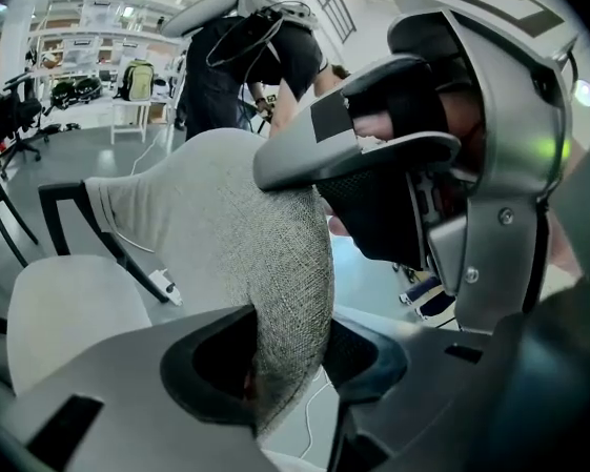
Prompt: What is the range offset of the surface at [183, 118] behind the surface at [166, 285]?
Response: Around 0.939 m.

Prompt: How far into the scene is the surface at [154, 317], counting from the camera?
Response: Around 0.510 m.

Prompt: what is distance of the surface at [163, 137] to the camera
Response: Around 1.351 m.

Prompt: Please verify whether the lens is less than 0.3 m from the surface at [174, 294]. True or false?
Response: False.

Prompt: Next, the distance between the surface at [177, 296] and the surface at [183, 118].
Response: Around 2.324 m.

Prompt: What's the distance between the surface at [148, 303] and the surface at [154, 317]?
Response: Around 0.073 m.

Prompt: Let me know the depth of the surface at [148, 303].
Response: Around 0.529 m.

